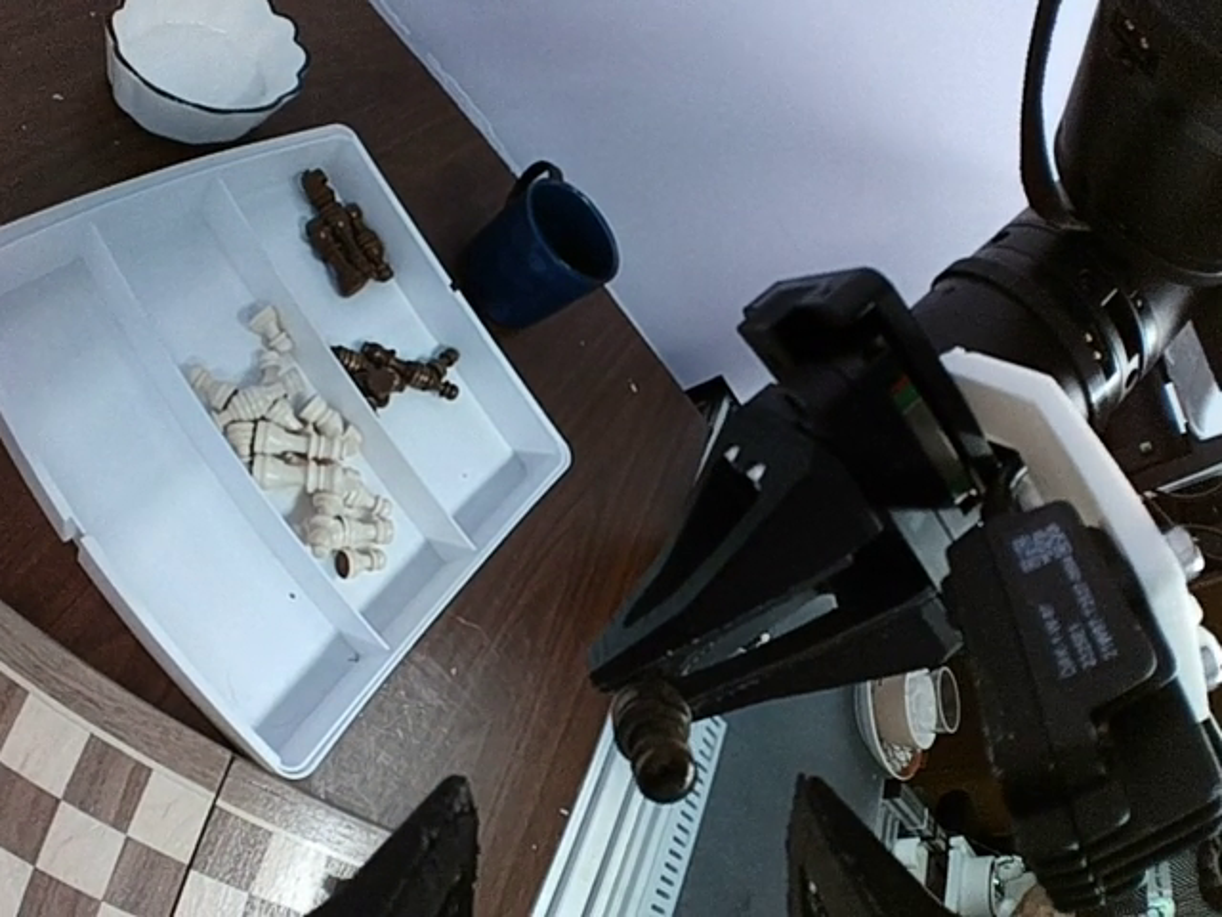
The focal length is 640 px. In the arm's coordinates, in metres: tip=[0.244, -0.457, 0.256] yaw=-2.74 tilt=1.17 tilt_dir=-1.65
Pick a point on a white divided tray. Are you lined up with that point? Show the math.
White divided tray: pixel (125, 469)
Going straight down, the gripper lands at: (254, 778)
Offset right in the picture ≈ -0.092 m
Offset up in the picture ≈ 0.119 m
Picture right, in the arm's axes = (cos(yaw), sin(yaw)) = (cos(-2.74), sin(-2.74)) = (-0.920, -0.391)
Picture up, in the arm's axes = (-sin(yaw), cos(yaw)) = (0.391, -0.920)
Move = offset right × picture right + offset up × picture up = -0.092 × (-0.920, -0.391) + 0.119 × (0.391, -0.920) = (0.131, -0.074) m
Goal = tip + move = (0.244, -0.457) + (0.131, -0.074) = (0.375, -0.531) m
Length of the move = √(0.131² + (-0.074)²) = 0.150 m
Lined up (within 0.02 m)? 0.150 ≥ 0.02, so no
